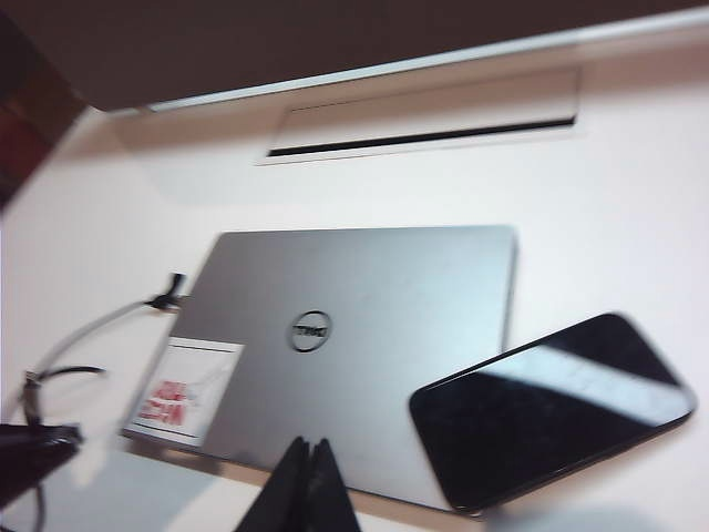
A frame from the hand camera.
Looking at this photo, what's the depth of pixel (219, 462)? Measure in centimetres.
about 41.4 cm
How far does the camera sit from the phone at (548, 405)? Measure in centimetres.
about 32.1 cm
How far apart are the phone at (548, 405) and pixel (219, 462) in real space, point to point? Measure in centimetres.
about 26.2 cm
Depth estimate for pixel (14, 173), please. Measure in centimetres.
about 245.1 cm
